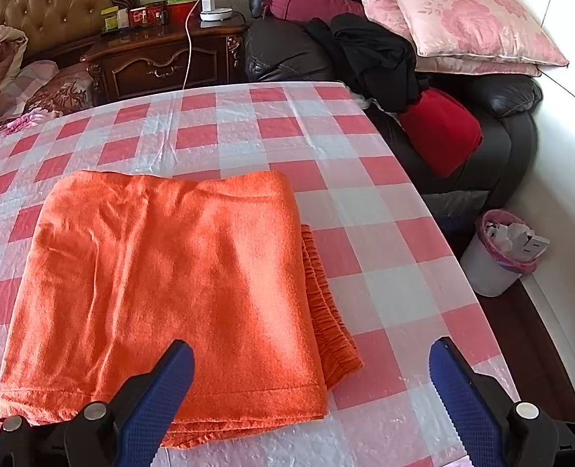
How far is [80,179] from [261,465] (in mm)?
308

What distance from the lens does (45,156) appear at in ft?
1.335

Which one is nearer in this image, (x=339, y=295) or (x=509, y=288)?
(x=339, y=295)

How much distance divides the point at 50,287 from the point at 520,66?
1163 millimetres

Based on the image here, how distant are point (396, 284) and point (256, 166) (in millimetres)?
210

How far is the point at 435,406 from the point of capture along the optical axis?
20.7 centimetres

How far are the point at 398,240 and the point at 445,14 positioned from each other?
70.7cm

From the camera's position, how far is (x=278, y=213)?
0.864 ft

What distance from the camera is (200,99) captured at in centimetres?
50.1

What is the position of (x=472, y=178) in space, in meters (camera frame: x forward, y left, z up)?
(0.836, -0.532, 0.168)

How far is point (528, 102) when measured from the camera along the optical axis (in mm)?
753

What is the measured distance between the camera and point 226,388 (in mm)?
188

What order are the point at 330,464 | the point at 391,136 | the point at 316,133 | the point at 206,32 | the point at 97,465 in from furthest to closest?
the point at 206,32 → the point at 391,136 → the point at 316,133 → the point at 330,464 → the point at 97,465

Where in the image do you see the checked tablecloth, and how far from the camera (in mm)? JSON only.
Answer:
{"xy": [397, 287], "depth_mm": 279}

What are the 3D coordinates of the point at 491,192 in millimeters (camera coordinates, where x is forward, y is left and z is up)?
(895, -642, 143)

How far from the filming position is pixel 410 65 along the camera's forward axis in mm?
694

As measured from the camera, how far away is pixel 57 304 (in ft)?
0.735

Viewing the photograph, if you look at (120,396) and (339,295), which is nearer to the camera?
(120,396)
